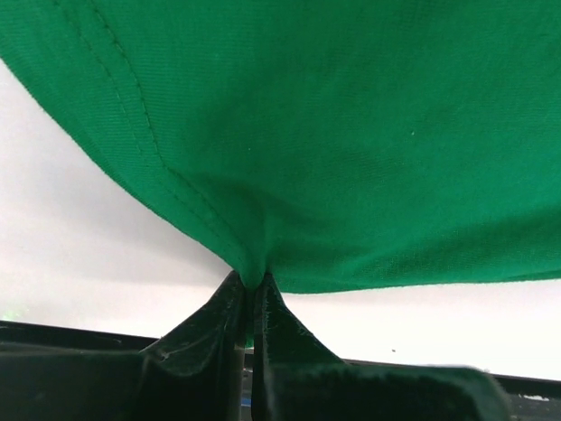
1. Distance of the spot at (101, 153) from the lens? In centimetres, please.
10.3cm.
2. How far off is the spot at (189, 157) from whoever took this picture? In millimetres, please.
106mm.
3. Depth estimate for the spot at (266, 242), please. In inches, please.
5.2in.
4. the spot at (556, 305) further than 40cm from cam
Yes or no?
No.
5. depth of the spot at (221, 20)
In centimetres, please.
7.8cm.
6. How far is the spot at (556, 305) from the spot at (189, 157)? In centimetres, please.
16.0cm.
